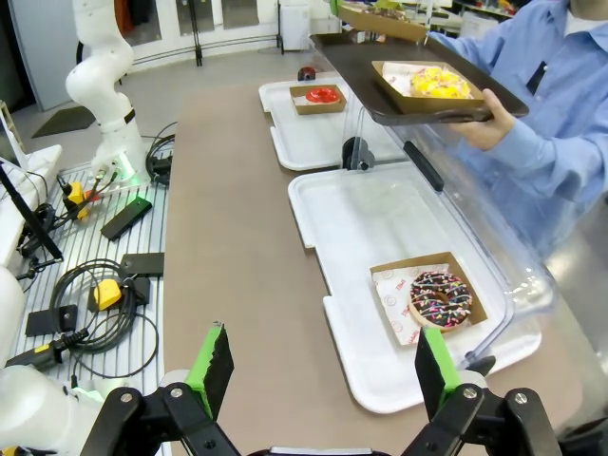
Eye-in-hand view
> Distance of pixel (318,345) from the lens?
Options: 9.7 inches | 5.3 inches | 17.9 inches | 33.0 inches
17.9 inches
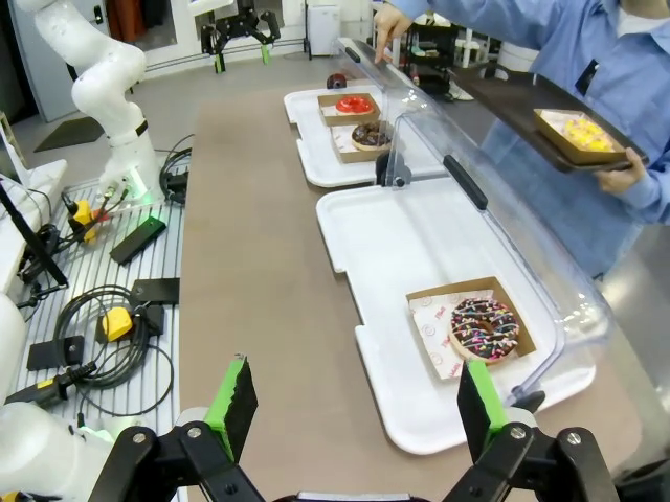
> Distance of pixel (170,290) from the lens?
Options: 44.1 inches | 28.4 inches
28.4 inches
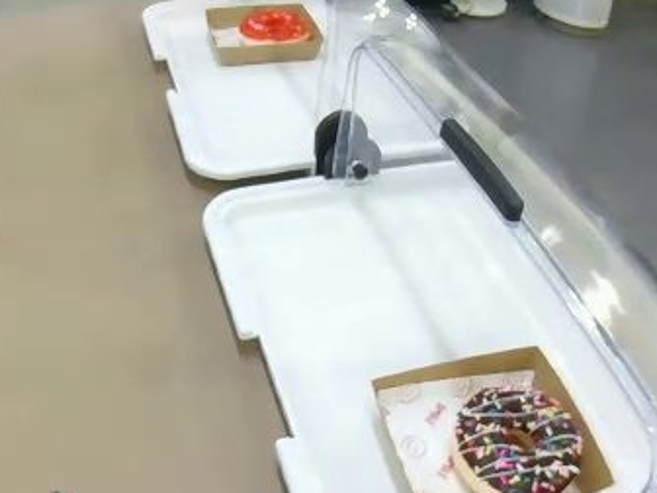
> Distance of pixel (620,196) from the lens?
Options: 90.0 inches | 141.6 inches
90.0 inches
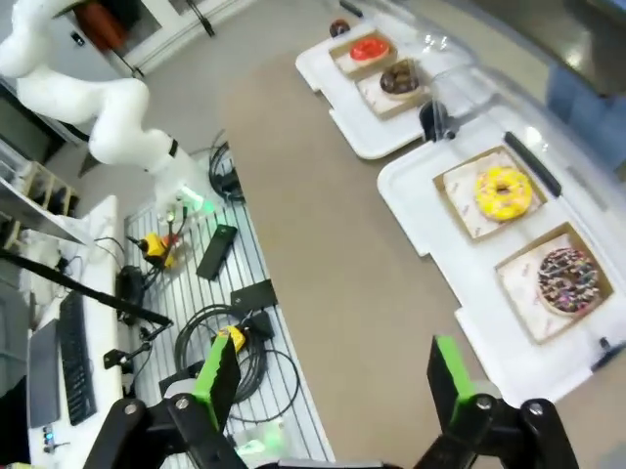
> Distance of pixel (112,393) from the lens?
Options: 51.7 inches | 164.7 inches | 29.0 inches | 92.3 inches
29.0 inches
